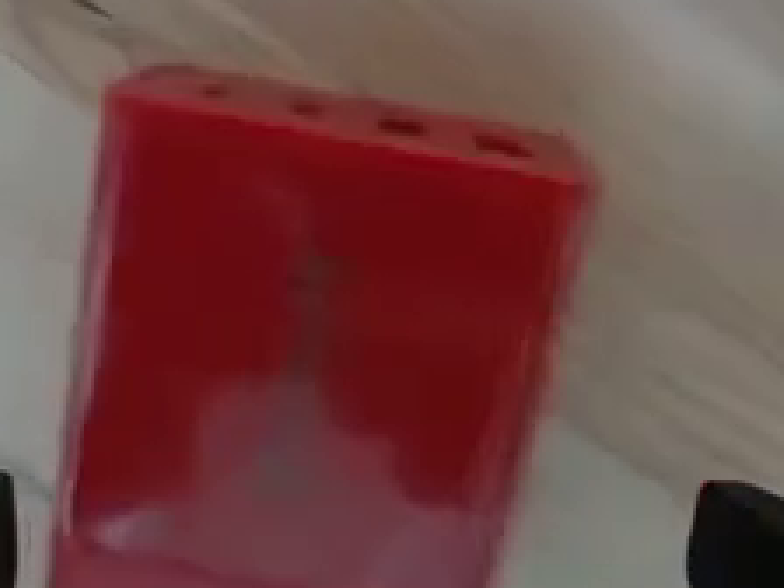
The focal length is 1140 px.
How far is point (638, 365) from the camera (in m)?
0.128
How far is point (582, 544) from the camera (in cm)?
13.6
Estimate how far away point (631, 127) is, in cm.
12.0
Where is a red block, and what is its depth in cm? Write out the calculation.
Location: (306, 379)
Edge pixels: (80, 337), (534, 426)
Size in the image = √((534 − 80)² + (426 − 337)²) = 463 px
Actual size ≈ 4.3 cm
Distance = focal length × actual size / size in the image = 1140 × 4.3 / 463 = 10.6 cm
